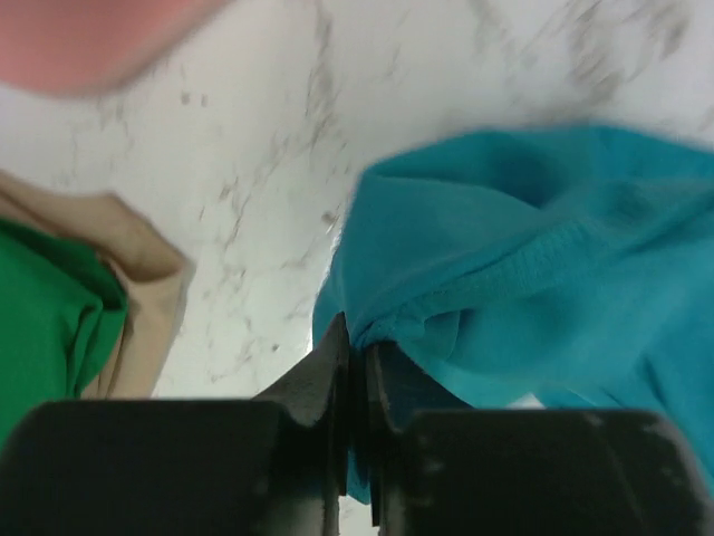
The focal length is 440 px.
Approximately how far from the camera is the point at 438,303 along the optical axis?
0.135 m

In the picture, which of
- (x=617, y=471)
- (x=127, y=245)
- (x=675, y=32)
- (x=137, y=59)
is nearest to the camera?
(x=617, y=471)

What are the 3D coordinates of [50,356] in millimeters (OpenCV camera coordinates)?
(-179, 50, 247)

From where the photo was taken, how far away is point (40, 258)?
0.848ft

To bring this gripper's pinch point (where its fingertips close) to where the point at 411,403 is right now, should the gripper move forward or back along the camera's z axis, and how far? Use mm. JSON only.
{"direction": "back", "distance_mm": 74}

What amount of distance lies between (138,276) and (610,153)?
0.303 metres

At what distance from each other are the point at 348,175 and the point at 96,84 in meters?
0.169

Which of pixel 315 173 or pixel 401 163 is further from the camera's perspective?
pixel 315 173

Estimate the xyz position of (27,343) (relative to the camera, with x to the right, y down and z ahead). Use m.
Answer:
(-0.195, 0.043, 0.251)

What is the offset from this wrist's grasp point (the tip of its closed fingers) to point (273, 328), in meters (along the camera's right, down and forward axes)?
(-0.058, 0.021, 0.142)

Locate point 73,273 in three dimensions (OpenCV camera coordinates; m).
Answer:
(-0.178, 0.002, 0.265)

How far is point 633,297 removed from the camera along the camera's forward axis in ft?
0.758

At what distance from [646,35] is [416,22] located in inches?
5.12

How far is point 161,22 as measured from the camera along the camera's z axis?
25.6 centimetres

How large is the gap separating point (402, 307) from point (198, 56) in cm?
24.6

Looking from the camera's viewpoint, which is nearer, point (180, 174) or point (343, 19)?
point (343, 19)

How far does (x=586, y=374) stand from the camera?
24.2cm

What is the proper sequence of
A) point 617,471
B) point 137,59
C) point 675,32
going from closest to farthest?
point 617,471, point 675,32, point 137,59

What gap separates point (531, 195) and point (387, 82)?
0.111m

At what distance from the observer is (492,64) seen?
0.844 feet

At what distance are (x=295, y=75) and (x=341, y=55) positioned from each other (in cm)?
3.2

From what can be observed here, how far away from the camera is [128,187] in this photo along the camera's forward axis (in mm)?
298

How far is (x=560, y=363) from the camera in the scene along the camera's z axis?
227mm

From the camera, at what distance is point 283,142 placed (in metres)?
0.280

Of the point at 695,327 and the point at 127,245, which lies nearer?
the point at 695,327

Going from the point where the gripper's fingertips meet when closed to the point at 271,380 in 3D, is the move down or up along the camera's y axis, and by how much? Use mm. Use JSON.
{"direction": "down", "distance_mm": 56}

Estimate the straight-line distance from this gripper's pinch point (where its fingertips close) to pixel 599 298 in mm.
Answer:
143
